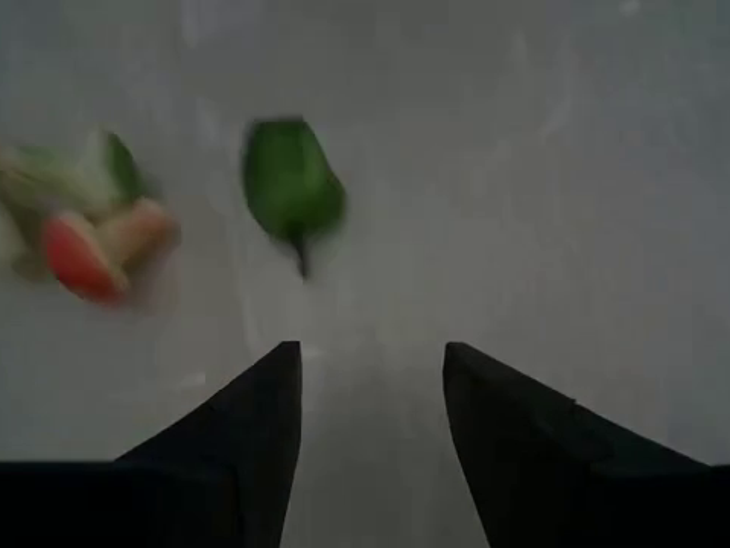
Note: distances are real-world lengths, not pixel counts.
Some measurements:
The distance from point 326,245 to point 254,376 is 2.8 inches.
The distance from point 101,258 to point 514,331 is 4.6 inches.
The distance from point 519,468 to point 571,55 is 5.5 inches.
